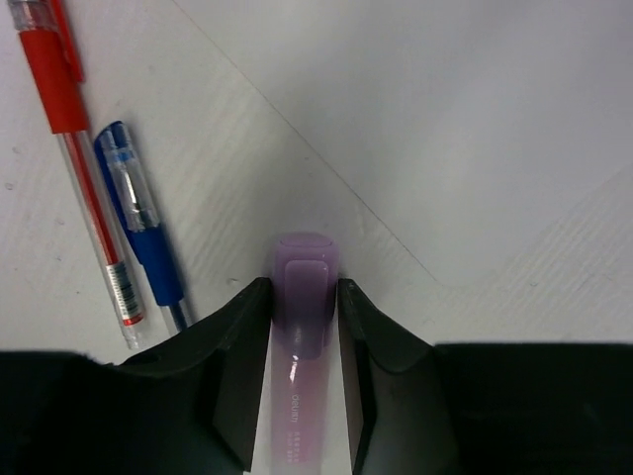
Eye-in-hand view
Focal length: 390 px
### Point (253, 135) is how far from the camera? (in m)
From the viewpoint of this photo, point (253, 135) is 0.131 m away.

### Does point (425, 296) lie farther from the camera than point (218, 456)?
Yep.

### depth of point (399, 151)
(in m)
The image puts point (399, 151) at a depth of 0.136 m.

### Is point (311, 354) at less than 0.27 m from the camera?
Yep.

### What is the direct line distance between point (391, 29) and point (399, 151)? (in m)
The distance of point (391, 29) from point (399, 151) is about 0.039 m.

